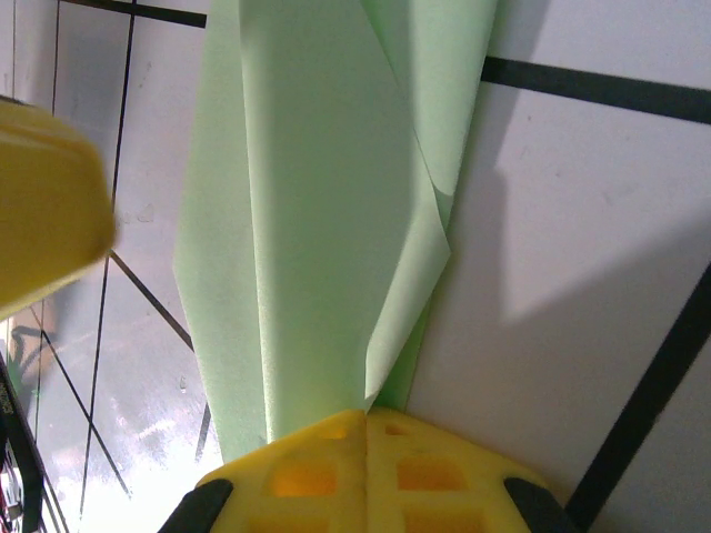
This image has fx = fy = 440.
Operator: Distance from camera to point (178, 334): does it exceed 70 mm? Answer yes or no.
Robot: yes
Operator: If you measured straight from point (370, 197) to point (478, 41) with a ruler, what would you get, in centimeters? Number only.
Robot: 3
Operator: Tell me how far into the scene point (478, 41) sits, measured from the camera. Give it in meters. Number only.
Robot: 0.07
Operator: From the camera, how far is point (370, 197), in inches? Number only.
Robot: 3
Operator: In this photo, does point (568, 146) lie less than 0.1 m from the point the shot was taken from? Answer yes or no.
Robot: yes
